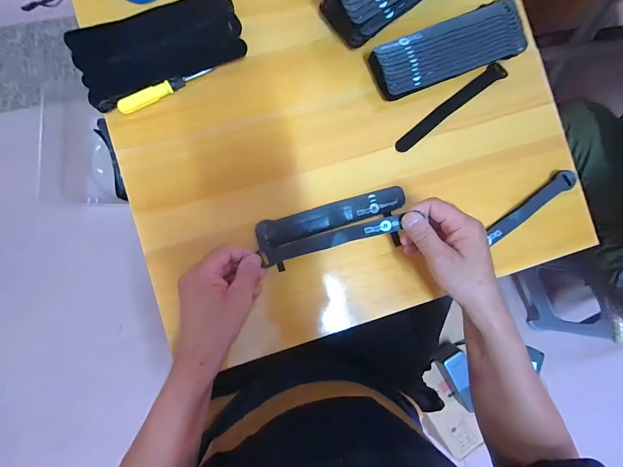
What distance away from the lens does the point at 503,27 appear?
1.255 ft

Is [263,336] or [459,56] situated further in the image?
[263,336]

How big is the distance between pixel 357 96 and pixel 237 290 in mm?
299

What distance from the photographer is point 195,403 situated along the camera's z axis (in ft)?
0.92

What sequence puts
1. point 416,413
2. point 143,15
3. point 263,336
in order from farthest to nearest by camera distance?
point 263,336, point 416,413, point 143,15

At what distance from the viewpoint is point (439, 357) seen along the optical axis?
2.095ft

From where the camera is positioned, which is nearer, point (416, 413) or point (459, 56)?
point (459, 56)

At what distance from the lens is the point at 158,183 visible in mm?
359

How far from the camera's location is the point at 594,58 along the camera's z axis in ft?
1.84

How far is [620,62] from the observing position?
1.706 feet

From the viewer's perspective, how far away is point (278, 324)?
0.63 m

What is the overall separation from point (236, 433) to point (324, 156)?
0.37m

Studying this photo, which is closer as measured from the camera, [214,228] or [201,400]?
[201,400]

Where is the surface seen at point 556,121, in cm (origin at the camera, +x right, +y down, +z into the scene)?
(35.1, -16.1, 41.8)

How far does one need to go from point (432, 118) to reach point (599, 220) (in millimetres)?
427

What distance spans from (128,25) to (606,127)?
0.76 m

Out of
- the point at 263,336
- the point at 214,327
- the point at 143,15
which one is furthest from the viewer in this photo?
the point at 263,336

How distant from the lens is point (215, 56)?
15.26 inches

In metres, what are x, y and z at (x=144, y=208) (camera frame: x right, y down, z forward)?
(-0.203, -0.031, 0.355)

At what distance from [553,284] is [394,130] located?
2.434ft

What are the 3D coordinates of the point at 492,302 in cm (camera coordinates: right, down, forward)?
(17.9, 6.9, 28.9)

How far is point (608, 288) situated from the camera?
0.57 m

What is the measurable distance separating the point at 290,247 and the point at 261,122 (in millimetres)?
174
